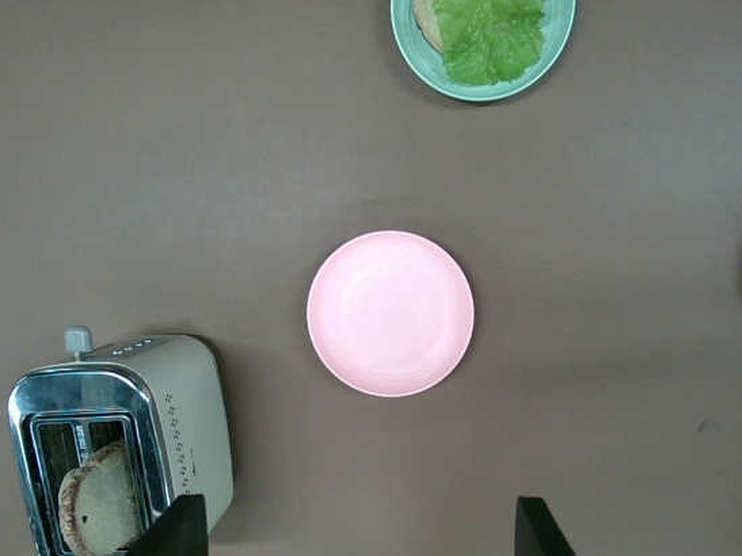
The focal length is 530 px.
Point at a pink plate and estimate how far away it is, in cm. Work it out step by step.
Location: (391, 303)
Endpoints: (332, 254), (450, 372)
Span in pixels = sqrt((450 - 332)^2 + (372 - 254)^2) = 167 px
Actual span: about 20.0 cm
Depth = focal length * actual span / span in pixels = 530 * 20.0 / 167 = 63.5 cm
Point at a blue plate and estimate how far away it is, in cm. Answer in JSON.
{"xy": [426, 63], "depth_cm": 58.4}
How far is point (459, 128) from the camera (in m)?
0.606
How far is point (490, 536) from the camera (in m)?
0.688
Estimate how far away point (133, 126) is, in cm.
62.2
